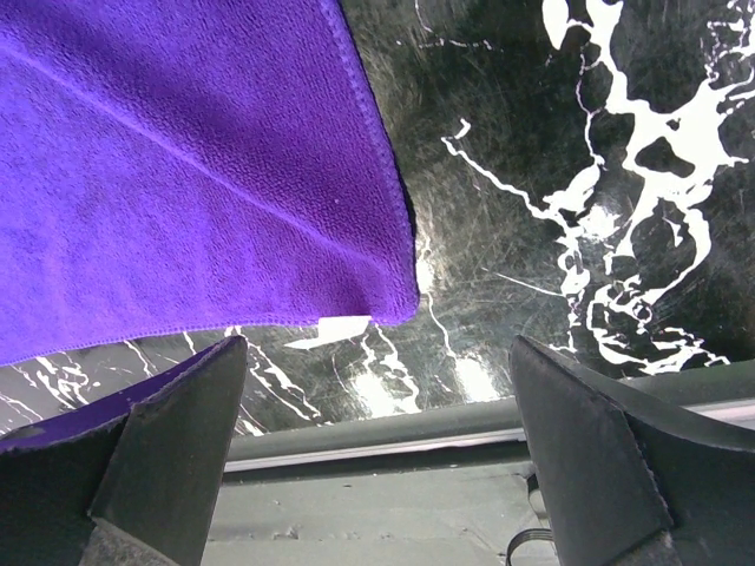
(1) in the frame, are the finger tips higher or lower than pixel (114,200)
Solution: Lower.
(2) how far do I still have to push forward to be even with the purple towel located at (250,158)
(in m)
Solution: 0.058 m.
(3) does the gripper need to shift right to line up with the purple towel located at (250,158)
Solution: No.
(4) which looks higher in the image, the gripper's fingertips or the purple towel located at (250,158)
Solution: The purple towel located at (250,158).
